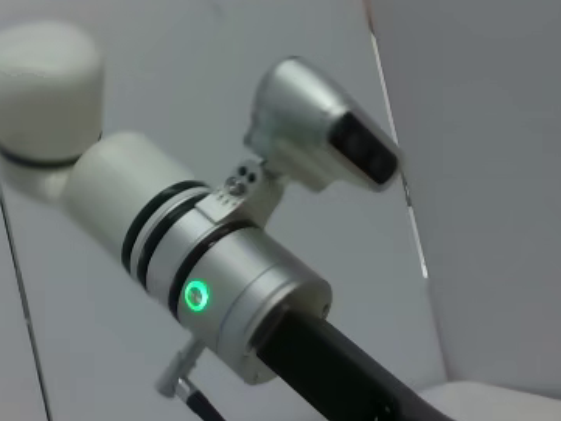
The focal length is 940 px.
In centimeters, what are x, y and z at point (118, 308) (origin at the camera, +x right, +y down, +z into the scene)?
(-15.1, 9.1, 87.6)

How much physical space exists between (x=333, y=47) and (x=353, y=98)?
57mm

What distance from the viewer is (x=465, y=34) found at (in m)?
0.862

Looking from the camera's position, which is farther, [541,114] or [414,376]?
[414,376]

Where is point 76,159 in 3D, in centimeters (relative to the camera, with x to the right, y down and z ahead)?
(-11.4, -2.9, 52.5)

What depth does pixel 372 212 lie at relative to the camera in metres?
0.972

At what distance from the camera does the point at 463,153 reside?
0.895 m

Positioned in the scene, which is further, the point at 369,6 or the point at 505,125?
the point at 369,6

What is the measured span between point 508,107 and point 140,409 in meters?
0.431

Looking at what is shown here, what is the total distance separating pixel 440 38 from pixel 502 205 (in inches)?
6.75

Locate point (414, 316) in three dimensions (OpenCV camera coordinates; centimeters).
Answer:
(13.8, 10.9, 98.1)

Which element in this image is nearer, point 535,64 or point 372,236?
point 535,64

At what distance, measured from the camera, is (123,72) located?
0.892m

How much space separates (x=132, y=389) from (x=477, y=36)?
450mm

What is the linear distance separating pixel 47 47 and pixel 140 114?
40.5 centimetres

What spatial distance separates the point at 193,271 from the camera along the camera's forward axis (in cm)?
48.5

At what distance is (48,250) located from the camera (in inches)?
33.71

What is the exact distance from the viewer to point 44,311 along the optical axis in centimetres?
85.1

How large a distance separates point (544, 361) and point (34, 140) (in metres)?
0.528

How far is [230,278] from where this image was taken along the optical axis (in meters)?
0.476

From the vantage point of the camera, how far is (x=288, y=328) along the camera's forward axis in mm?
470
